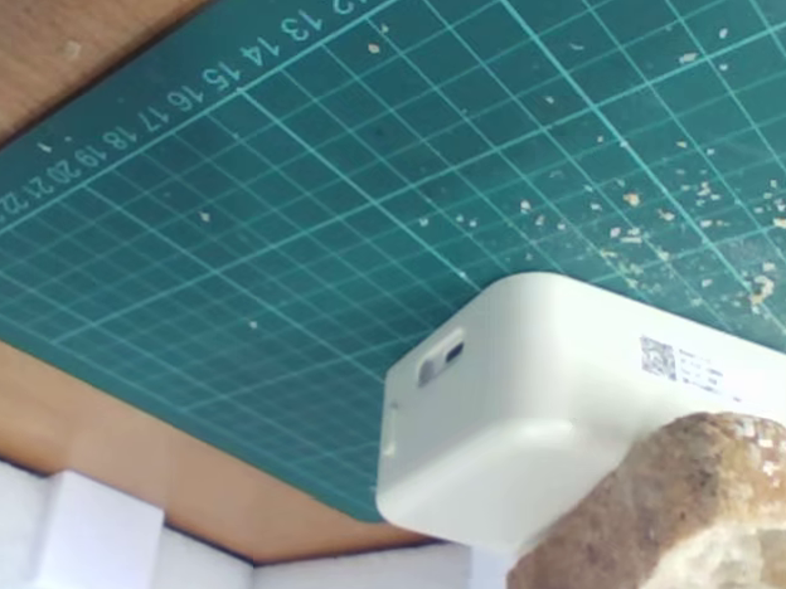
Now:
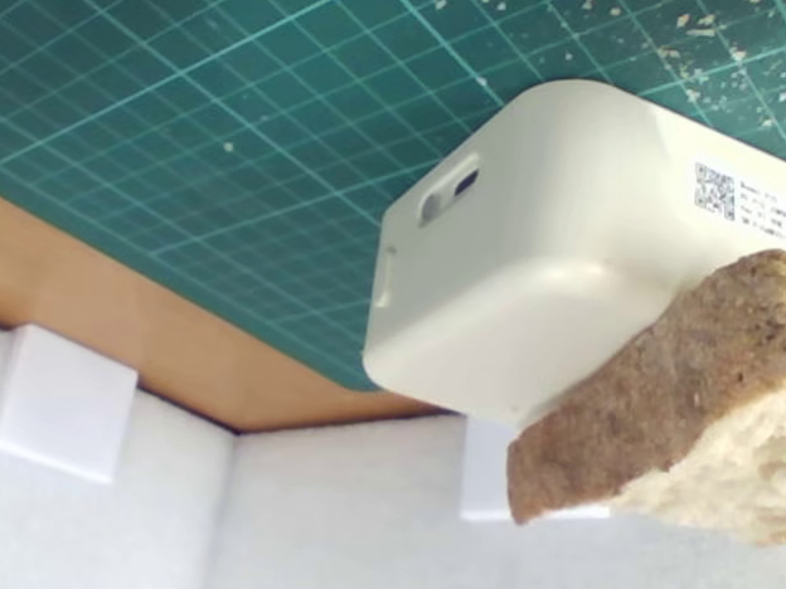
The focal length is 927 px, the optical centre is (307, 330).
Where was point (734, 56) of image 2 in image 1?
[660, 255]
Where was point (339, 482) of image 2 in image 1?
out of view
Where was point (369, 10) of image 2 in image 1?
[368, 227]
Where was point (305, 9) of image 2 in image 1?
[316, 226]
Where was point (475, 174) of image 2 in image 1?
[461, 345]
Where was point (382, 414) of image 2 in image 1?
[390, 544]
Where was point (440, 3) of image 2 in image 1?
[423, 221]
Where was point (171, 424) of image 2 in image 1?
[195, 559]
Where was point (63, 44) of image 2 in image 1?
[119, 253]
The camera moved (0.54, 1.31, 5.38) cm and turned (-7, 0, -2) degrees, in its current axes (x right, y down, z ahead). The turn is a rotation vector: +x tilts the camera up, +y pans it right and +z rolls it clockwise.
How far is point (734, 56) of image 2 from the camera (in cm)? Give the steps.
Match in image 1: (660, 255)
Lens distortion: small
Without the rotation = (660, 255) rotated by (7, 0, 2) degrees = (670, 152)
Disparity in y = 152 - 56 = 96 px
Pixels from centre = 152 - 330 = -178 px
Depth = (focal length * move down - pixels from centre * move ahead) / disparity = (927 * 1.31 - (-178) * 5.38) / 96 = (1214.37 - (-957.64)) / 96 = 2172.01 / 96 = 22.6 cm
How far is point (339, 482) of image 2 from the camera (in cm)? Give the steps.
Match in image 1: out of view, so can't triangulate
Depth ~ 53.5 cm
